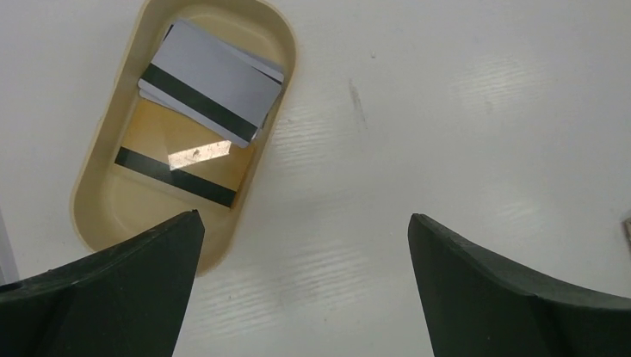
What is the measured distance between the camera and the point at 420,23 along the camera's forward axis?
29.9cm

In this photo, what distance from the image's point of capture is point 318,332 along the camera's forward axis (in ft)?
0.983

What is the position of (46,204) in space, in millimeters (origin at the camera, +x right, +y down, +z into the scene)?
(-191, 18, 263)

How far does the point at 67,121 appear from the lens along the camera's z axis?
0.862ft

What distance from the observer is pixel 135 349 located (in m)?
0.097

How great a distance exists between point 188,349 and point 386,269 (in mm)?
166

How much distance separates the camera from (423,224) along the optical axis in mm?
130

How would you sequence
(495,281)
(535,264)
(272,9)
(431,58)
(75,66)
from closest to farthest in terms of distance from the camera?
1. (495,281)
2. (272,9)
3. (75,66)
4. (431,58)
5. (535,264)

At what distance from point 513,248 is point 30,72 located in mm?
399

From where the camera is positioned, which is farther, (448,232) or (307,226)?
(307,226)

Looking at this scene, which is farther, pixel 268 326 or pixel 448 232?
pixel 268 326

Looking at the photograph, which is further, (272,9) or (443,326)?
(272,9)

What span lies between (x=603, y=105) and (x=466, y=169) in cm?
14.5

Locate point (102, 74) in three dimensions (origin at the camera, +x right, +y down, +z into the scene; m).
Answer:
(-0.151, -0.074, 0.265)

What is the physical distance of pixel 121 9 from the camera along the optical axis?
264 mm

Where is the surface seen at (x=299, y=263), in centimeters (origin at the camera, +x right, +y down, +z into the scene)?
(-1.3, 6.7, 29.4)

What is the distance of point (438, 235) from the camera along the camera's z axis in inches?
4.53

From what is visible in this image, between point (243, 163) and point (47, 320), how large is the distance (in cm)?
21.0

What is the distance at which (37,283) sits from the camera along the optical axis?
0.258 feet

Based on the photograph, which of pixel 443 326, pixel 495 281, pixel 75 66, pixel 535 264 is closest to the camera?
pixel 495 281

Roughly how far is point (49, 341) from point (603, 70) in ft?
1.377

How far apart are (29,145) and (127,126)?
0.229 ft

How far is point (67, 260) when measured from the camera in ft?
0.877
